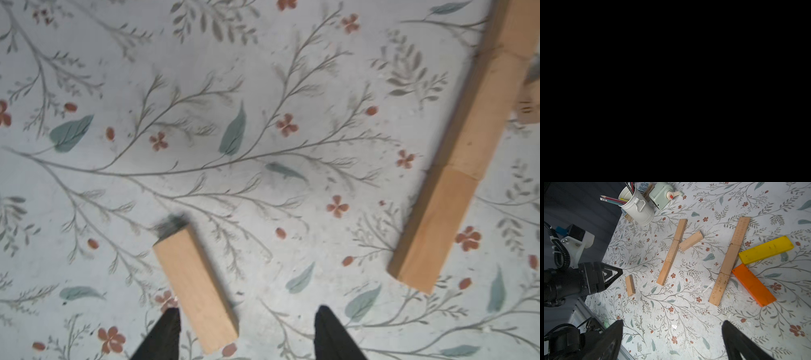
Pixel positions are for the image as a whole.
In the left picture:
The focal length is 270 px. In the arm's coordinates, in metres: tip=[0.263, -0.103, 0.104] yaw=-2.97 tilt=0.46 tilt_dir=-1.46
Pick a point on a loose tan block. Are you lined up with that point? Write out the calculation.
Loose tan block: pixel (195, 287)
Where the gripper would land: (241, 244)
Gap right in the image ≈ -0.029 m
Gap up in the image ≈ -0.021 m
Image right, in the arm's axes = (cos(yaw), sin(yaw)) = (cos(-2.97), sin(-2.97)) = (-0.985, -0.171)
Image up, in the arm's axes = (-sin(yaw), cos(yaw)) = (0.171, -0.985)
Move = gap right × image right + gap up × image up = -0.029 × (-0.985, -0.171) + (-0.021) × (0.171, -0.985) = (0.025, 0.026) m
New position = tip + move = (0.263, -0.103) + (0.025, 0.026) = (0.288, -0.077) m
Distance to move = √(0.025² + 0.026²) = 0.036 m
Lined up (within 0.02 m)? 0.036 ≥ 0.02, so no
